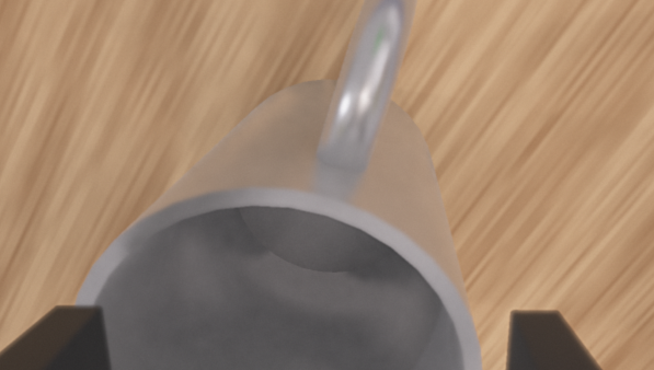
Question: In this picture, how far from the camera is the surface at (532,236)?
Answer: ~19.1 centimetres

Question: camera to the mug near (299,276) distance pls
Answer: ~19.4 centimetres

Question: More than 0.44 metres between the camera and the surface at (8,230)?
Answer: no

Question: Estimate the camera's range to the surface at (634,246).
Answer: ~18.8 centimetres

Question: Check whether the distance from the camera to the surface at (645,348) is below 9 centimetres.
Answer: no

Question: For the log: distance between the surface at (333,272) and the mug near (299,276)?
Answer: ~1.3 centimetres

